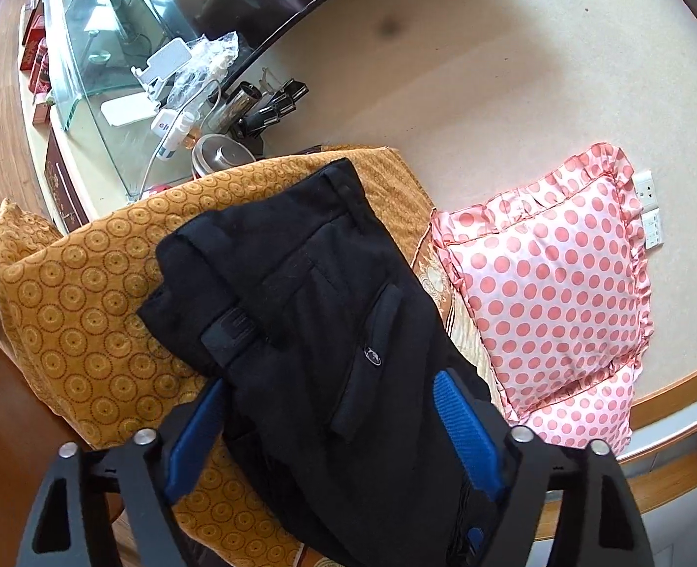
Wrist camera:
Operator: The pink polka-dot frilled pillow seen at column 549, row 290 — depth, in cm?
Robot: 45.6 cm
